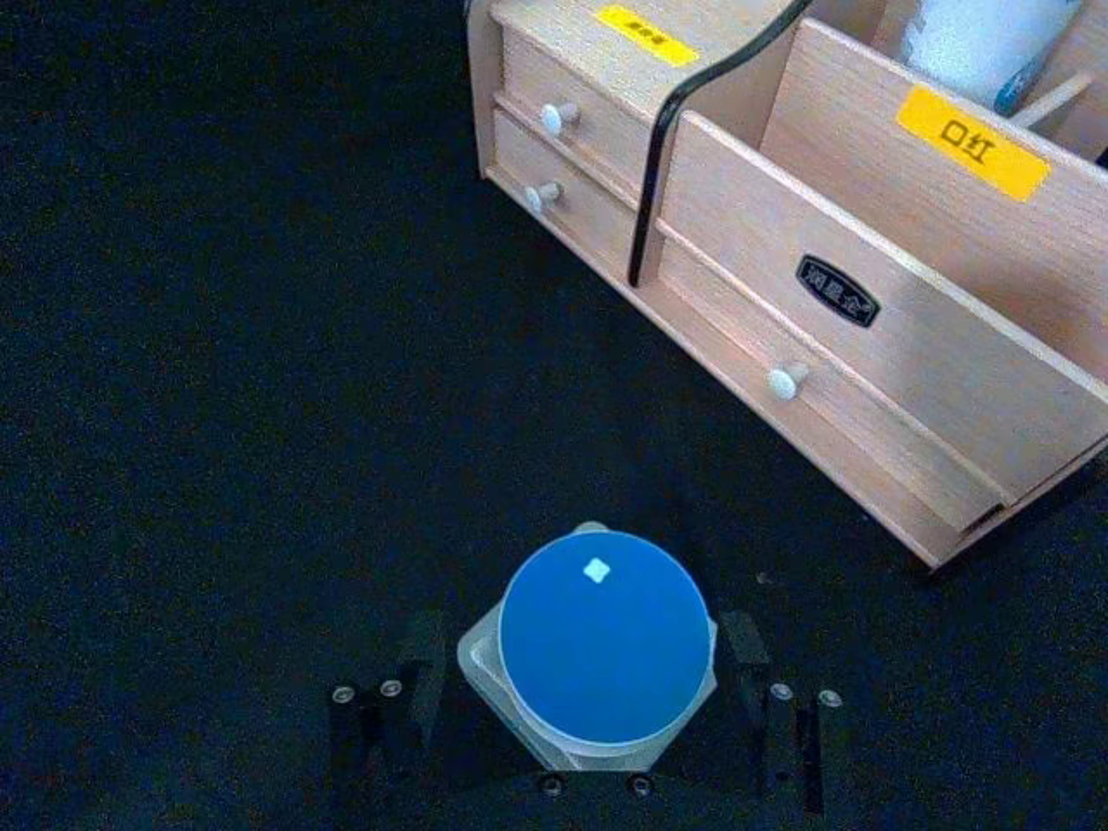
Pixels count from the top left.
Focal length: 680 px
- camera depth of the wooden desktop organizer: 19 centimetres
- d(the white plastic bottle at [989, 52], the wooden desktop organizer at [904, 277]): 8 centimetres
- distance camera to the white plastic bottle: 21 centimetres
